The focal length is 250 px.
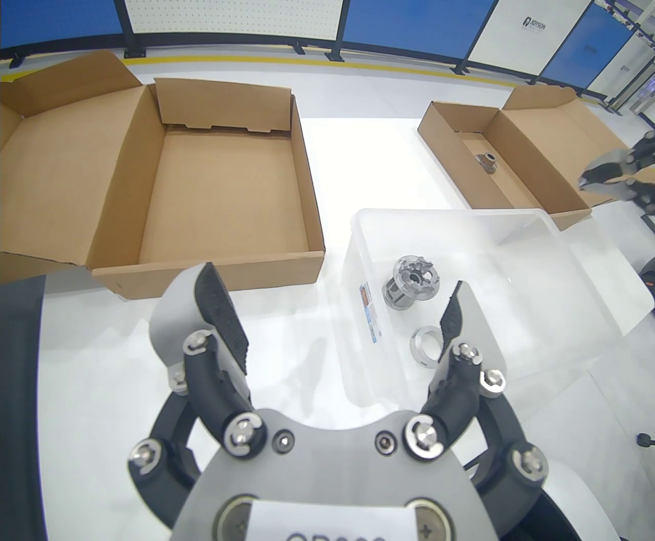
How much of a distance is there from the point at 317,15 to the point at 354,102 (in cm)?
65.4

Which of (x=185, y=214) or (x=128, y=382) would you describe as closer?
(x=128, y=382)

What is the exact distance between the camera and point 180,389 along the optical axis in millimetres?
81

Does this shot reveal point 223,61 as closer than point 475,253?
No

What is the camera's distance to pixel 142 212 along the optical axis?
12.23 inches

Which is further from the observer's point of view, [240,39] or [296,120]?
[240,39]

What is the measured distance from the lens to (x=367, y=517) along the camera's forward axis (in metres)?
0.047

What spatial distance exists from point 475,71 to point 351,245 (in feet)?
10.299

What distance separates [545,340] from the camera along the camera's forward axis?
343 millimetres

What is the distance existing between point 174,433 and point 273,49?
2264 millimetres

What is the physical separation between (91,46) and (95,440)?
7.185 feet

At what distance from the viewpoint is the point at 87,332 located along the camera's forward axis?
0.250 metres

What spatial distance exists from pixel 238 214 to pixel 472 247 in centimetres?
36.5

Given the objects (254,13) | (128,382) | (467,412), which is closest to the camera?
(467,412)

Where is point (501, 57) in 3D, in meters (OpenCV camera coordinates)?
(1.744, -2.075, 2.164)

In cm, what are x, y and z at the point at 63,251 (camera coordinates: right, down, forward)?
(-24.2, -1.9, 21.4)

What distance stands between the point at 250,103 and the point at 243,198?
0.165 meters

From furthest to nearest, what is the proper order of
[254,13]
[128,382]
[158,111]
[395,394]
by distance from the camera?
1. [254,13]
2. [158,111]
3. [128,382]
4. [395,394]

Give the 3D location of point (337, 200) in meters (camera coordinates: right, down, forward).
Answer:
(0.026, -0.116, 0.397)

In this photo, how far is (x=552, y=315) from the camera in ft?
1.070

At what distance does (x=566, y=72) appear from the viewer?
241.1 centimetres

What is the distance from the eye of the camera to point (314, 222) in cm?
30.4

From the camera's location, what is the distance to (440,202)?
17.24 inches
